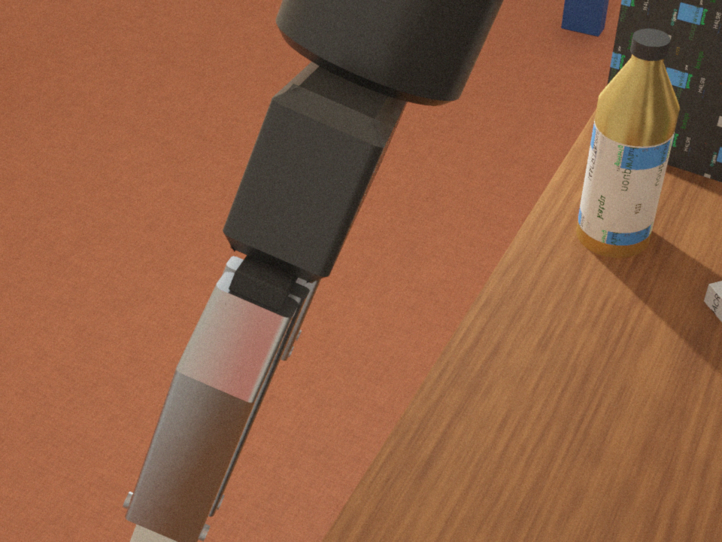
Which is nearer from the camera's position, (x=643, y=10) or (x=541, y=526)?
(x=541, y=526)

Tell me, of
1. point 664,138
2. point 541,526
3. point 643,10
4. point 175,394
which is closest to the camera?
point 175,394

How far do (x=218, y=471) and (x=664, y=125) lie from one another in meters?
0.69

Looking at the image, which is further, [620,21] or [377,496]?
[620,21]

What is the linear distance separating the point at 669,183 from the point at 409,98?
0.82 metres

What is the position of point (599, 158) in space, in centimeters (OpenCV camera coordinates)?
(20.7, -9.8, 90.2)

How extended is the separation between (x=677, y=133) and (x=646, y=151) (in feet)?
0.59

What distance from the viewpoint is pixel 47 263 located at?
2.23 m

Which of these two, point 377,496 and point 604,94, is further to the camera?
point 604,94

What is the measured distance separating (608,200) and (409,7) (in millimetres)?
689

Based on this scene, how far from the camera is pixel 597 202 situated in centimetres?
92.6

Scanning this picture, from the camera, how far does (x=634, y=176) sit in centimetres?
89.3

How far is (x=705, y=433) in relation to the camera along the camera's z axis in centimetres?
79.8

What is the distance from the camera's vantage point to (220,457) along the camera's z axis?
0.26 metres

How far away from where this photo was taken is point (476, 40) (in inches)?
10.84

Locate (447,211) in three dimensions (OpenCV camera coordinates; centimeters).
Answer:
(19.7, -13.6, 235.7)

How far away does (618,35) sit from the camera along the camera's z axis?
39.74 inches

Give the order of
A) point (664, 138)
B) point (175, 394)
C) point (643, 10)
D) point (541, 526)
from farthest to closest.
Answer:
point (643, 10)
point (664, 138)
point (541, 526)
point (175, 394)

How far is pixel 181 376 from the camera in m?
0.25

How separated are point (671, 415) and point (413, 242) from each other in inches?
58.16

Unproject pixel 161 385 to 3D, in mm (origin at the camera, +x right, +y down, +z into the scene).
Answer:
(-378, 217, 1962)

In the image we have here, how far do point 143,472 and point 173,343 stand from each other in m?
1.81

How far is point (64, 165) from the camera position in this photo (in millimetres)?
2502
